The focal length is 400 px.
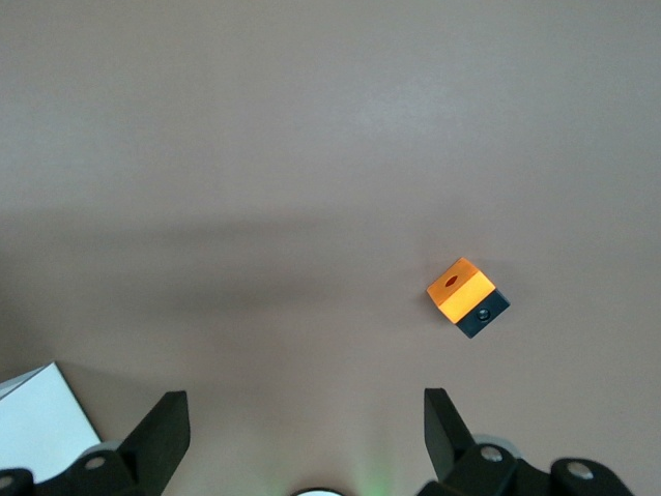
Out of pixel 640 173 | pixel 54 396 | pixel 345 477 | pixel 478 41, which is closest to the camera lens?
pixel 478 41

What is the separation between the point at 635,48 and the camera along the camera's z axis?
50.8cm

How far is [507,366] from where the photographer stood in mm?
616

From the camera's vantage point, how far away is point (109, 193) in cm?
56.5

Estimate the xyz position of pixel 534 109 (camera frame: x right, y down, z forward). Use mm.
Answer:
(271, -185, 528)

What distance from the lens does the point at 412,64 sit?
0.518 m

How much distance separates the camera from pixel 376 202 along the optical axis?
1.840 feet

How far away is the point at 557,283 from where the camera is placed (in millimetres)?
583

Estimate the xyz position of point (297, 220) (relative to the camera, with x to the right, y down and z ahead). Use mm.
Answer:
(-46, -40, 569)

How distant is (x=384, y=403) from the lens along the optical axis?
0.636 meters

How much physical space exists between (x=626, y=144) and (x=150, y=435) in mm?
647

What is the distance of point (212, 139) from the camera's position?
1.790 feet

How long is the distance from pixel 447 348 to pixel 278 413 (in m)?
0.288

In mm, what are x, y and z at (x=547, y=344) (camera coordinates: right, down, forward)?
(332, 147, 606)

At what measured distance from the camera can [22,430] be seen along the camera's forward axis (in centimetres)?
53.5

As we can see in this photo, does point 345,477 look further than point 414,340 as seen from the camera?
Yes

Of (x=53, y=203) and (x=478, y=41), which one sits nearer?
(x=478, y=41)

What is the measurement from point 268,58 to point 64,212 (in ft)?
1.191

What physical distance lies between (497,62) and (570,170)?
0.582ft

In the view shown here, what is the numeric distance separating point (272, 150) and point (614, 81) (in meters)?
0.459

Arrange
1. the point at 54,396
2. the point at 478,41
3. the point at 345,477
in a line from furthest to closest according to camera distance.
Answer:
the point at 345,477 > the point at 54,396 > the point at 478,41

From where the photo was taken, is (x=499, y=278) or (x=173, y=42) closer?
(x=173, y=42)

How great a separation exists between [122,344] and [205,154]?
32.3 cm
